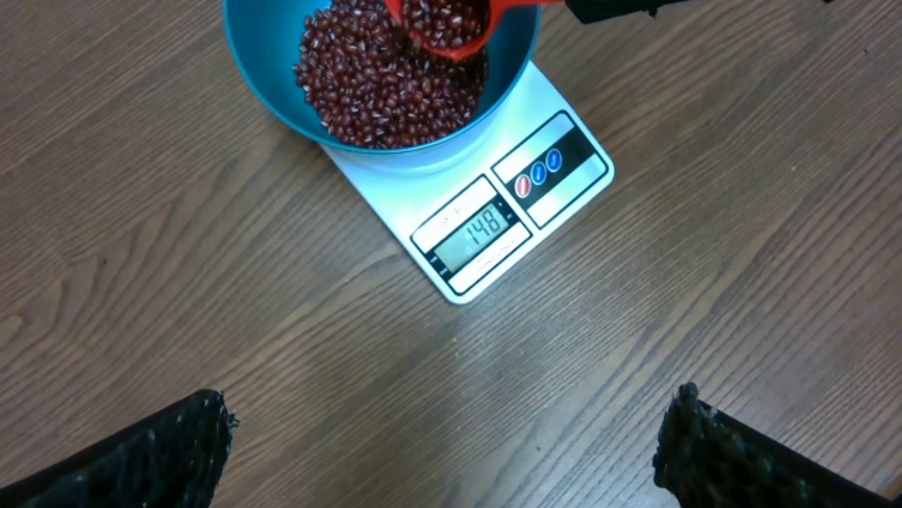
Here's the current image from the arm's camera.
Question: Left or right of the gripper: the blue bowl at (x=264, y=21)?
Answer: left

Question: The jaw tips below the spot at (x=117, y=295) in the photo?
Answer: yes

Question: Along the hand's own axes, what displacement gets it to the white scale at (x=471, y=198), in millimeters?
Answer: 13 millimeters right / 31 millimeters down / 228 millimeters forward

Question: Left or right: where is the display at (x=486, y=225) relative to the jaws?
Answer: right

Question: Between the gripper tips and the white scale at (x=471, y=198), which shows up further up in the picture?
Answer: the white scale at (x=471, y=198)

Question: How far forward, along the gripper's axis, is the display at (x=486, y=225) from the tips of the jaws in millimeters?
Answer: 223 millimeters

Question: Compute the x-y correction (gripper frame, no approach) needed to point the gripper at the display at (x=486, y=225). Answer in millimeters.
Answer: 23 millimeters right / 48 millimeters down

